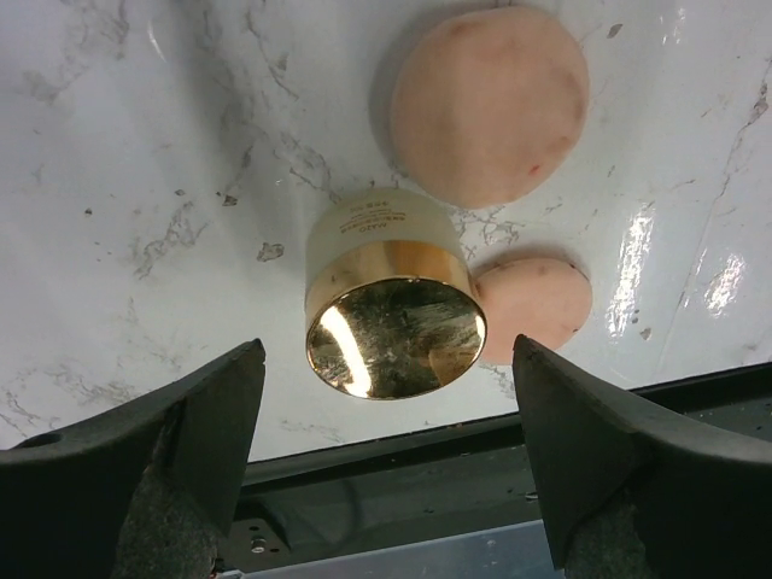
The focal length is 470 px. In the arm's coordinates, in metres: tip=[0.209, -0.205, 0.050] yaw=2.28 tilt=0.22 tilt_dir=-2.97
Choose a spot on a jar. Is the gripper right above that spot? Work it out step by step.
Jar: pixel (391, 316)
Going straight down, the gripper lands at: (387, 350)
Gap right in the picture ≈ 0.001 m
Gap up in the picture ≈ 0.018 m
Picture right, in the arm's axes = (cos(yaw), sin(yaw)) = (cos(2.28), sin(2.28)) = (-0.651, 0.759)
Picture up, in the arm's axes = (-sin(yaw), cos(yaw)) = (-0.759, -0.651)
Move = gap right × picture right + gap up × picture up = 0.001 × (-0.651, 0.759) + 0.018 × (-0.759, -0.651) = (-0.014, -0.011) m
New position = tip + move = (0.209, -0.205) + (-0.014, -0.011) = (0.195, -0.216) m
Distance to move = √((-0.014)² + (-0.011)²) = 0.018 m
Lined up (within 0.02 m)? 0.018 < 0.02, so yes
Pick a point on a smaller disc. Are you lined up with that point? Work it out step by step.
Smaller disc: pixel (538, 306)
Going straight down, the gripper lands at: (387, 350)
Gap right in the picture ≈ 0.064 m
Gap up in the picture ≈ -0.017 m (measured parallel to the ground, though from here the point appears above the landing spot)
Picture right, in the arm's axes = (cos(yaw), sin(yaw)) = (cos(2.28), sin(2.28)) = (-0.651, 0.759)
Picture up, in the arm's axes = (-sin(yaw), cos(yaw)) = (-0.759, -0.651)
Move = gap right × picture right + gap up × picture up = 0.064 × (-0.651, 0.759) + (-0.017) × (-0.759, -0.651) = (-0.029, 0.060) m
New position = tip + move = (0.209, -0.205) + (-0.029, 0.060) = (0.180, -0.145) m
Distance to move = √((-0.029)² + 0.060²) = 0.067 m
Lined up (within 0.02 m)? 0.067 ≥ 0.02, so no
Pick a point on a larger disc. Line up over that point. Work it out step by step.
Larger disc: pixel (490, 103)
Going straight down, the gripper lands at: (387, 350)
Gap right in the picture ≈ 0.032 m
Gap up in the picture ≈ 0.067 m
Picture right, in the arm's axes = (cos(yaw), sin(yaw)) = (cos(2.28), sin(2.28)) = (-0.651, 0.759)
Picture up, in the arm's axes = (-sin(yaw), cos(yaw)) = (-0.759, -0.651)
Move = gap right × picture right + gap up × picture up = 0.032 × (-0.651, 0.759) + 0.067 × (-0.759, -0.651) = (-0.072, -0.019) m
New position = tip + move = (0.209, -0.205) + (-0.072, -0.019) = (0.137, -0.224) m
Distance to move = √((-0.072)² + (-0.019)²) = 0.074 m
Lined up before moving (within 0.02 m)? 0.074 ≥ 0.02, so no
